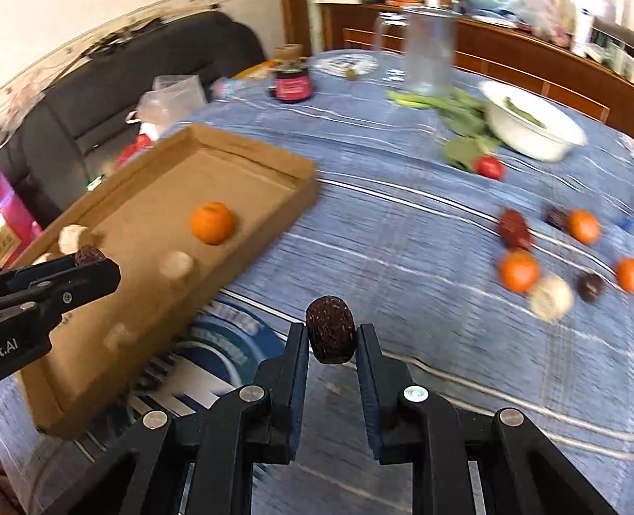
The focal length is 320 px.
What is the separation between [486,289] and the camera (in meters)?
0.211

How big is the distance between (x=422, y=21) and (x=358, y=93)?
6.26 inches

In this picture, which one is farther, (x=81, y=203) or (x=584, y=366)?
(x=81, y=203)

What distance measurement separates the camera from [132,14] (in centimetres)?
85.0

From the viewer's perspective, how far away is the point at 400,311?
8.23 inches

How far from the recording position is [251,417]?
0.225 feet

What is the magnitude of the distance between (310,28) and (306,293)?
61.08 inches

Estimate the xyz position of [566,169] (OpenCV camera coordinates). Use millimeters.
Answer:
(315, -111, 298)

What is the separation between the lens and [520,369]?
0.170 meters

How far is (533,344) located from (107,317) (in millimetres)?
328

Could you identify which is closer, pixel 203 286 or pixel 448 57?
pixel 203 286

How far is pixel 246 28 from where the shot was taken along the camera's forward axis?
1.101 metres

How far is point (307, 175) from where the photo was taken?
270 millimetres

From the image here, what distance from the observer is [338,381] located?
0.183 meters

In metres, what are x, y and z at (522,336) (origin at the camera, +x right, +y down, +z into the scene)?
(0.144, 0.057, 0.184)

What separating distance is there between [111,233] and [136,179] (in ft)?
0.246

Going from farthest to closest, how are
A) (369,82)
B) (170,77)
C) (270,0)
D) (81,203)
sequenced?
(270,0), (170,77), (369,82), (81,203)

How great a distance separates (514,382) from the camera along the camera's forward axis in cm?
16.5

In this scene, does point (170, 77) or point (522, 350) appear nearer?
point (522, 350)

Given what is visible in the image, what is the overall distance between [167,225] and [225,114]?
0.740 feet

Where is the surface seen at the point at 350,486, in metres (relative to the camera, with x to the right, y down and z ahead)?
(0.017, 0.126, 0.140)

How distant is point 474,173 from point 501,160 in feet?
0.231

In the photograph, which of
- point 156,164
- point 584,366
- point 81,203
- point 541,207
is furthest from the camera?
point 156,164
